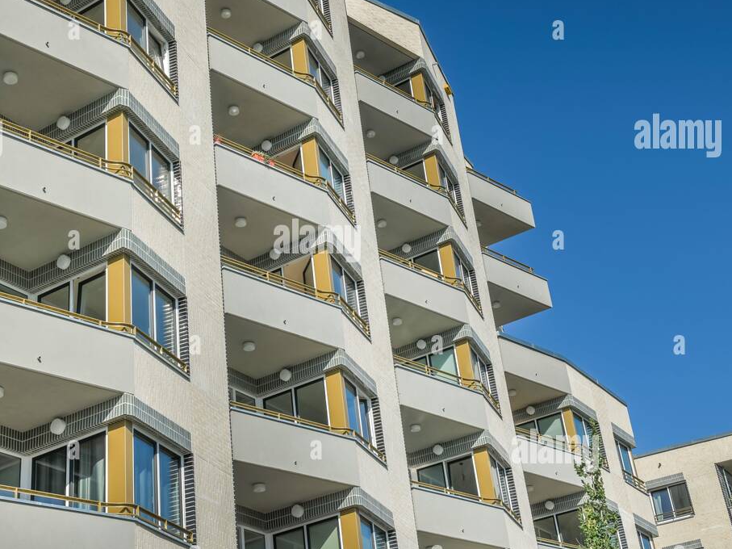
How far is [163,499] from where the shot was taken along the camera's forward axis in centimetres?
2096

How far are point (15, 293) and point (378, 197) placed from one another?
1581 cm

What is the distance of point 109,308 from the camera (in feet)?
71.0

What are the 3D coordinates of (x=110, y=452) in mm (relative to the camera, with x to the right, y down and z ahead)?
(-4742, 3300, 20109)

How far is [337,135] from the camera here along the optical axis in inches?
1343

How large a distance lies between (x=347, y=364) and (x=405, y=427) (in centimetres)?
586

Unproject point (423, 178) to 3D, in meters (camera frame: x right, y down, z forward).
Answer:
(2.10, -3.55, 40.46)

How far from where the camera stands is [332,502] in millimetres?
26610

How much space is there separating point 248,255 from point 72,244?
8.69m

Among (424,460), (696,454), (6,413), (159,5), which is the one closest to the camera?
(6,413)

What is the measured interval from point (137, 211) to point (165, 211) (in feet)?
4.80

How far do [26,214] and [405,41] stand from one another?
930 inches

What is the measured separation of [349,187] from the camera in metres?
33.9

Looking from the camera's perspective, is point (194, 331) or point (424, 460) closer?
point (194, 331)

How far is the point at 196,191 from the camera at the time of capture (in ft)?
84.8

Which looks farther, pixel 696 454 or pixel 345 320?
pixel 696 454

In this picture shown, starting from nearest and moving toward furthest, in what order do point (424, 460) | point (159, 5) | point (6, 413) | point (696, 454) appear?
1. point (6, 413)
2. point (159, 5)
3. point (424, 460)
4. point (696, 454)

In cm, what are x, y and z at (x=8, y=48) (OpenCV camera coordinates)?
(-751, -474, 2274)

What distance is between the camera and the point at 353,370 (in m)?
28.7

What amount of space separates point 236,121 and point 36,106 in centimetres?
853

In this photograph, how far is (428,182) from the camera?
39590 mm

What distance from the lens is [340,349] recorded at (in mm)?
28335

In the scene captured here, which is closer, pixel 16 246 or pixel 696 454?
pixel 16 246
